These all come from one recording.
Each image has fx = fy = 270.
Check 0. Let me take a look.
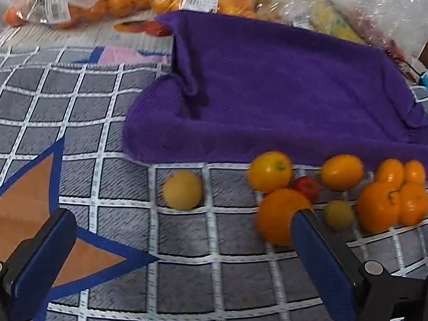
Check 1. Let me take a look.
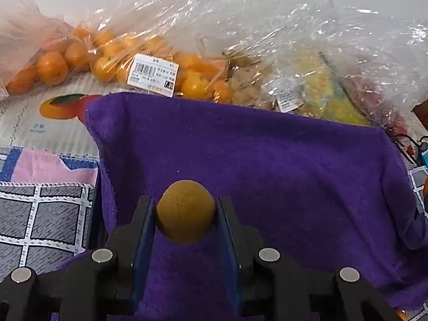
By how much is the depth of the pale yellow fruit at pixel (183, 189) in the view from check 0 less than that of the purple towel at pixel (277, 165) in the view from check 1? 3 in
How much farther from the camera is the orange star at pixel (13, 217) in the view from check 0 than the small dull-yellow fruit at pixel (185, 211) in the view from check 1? 2 in
